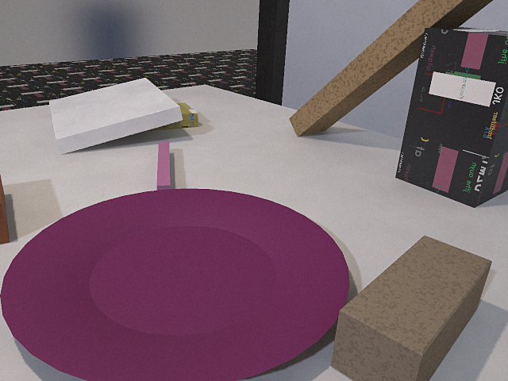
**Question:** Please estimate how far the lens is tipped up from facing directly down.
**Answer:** Around 65 degrees

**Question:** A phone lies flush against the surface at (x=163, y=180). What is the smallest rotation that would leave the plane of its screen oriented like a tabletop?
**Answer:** Around 0 degrees

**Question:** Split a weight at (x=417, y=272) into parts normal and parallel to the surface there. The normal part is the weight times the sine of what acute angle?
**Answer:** Around 90 degrees

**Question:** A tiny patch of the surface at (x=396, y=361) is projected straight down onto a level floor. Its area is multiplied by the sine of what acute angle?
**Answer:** Around 0 degrees

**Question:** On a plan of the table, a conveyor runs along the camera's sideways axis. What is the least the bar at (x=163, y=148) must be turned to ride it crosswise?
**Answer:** Around 12 degrees

